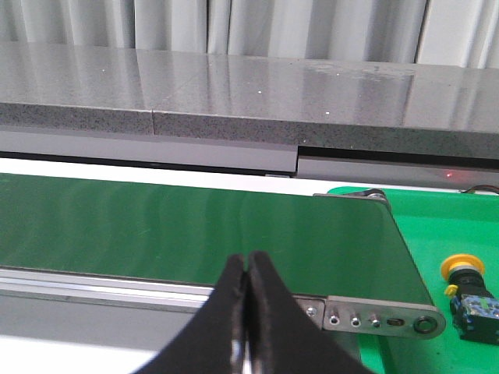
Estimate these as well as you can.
Up/down (gripper camera) from the gripper axis to the button ... Down
estimated depth of the button ... 12.4 in
the bright green tray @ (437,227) forward separation from fingertips along the gripper's pointing direction ... 11.6 in
